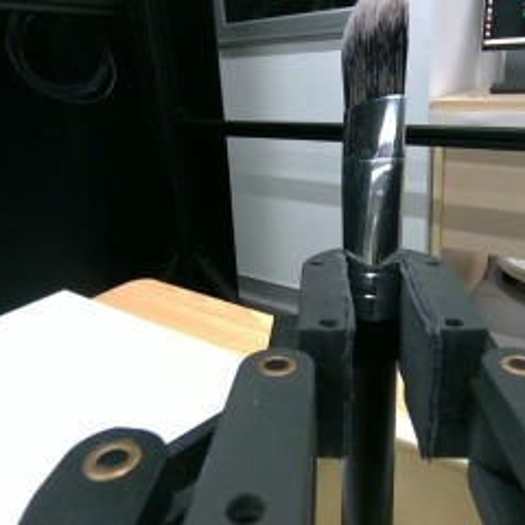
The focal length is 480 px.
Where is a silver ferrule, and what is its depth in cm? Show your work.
Position in the image: (375, 130)
Edge pixels: (367, 318), (375, 99)
Span in the image = √((375 − 367)² + (318 − 99)²) = 219 px
Actual span ≈ 3.8 cm
Depth = focal length × actual span ÷ span in the image = 480 × 3.8 ÷ 219 = 8.3 cm
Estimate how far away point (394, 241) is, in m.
0.086
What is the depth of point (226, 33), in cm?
153.7
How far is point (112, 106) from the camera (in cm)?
139.8
